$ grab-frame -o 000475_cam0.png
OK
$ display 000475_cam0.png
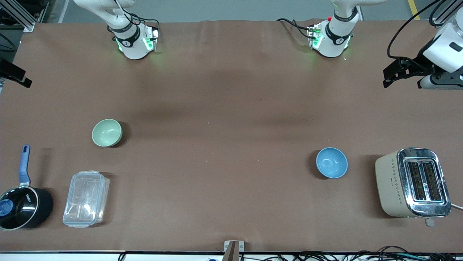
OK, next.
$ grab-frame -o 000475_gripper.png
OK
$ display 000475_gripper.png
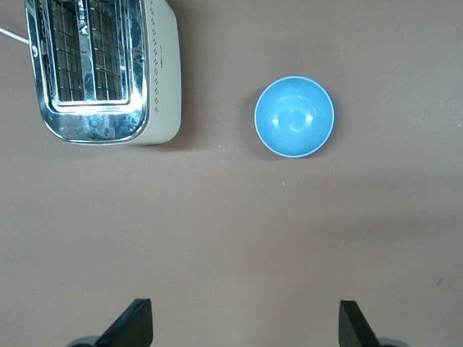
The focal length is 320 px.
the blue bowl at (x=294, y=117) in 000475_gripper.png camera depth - 57 centimetres
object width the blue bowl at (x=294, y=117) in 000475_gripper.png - 14 centimetres
